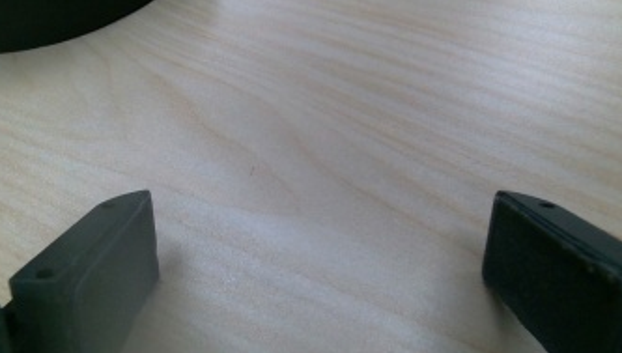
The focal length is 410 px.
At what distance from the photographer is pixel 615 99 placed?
0.529ft

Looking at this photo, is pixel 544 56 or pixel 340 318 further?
pixel 544 56

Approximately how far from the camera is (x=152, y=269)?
94 mm

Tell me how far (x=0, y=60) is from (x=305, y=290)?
16.7cm

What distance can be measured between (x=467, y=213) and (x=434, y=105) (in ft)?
0.149

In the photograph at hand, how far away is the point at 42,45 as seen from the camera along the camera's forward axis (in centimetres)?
17.8

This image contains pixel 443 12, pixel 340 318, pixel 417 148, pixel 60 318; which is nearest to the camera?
pixel 60 318

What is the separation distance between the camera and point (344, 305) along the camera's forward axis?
122mm

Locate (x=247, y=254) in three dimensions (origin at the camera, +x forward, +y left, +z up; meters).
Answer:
(0.130, 0.021, -0.025)

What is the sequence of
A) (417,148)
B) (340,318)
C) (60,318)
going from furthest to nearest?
(417,148)
(340,318)
(60,318)

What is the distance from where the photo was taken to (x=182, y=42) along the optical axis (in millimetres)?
176

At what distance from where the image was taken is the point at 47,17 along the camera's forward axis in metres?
0.167

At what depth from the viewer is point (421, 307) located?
123mm

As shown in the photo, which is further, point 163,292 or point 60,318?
point 163,292

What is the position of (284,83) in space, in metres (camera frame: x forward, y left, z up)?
(0.165, 0.011, 0.037)

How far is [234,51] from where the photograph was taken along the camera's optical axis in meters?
0.173

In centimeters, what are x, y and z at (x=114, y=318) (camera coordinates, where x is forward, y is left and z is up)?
(7.4, 3.7, -2.7)

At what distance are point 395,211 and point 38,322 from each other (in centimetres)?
10.6

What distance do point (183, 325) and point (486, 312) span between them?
9.0 centimetres

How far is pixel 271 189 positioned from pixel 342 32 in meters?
0.081

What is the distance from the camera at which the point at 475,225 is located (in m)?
0.136

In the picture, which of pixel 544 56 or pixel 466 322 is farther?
pixel 544 56
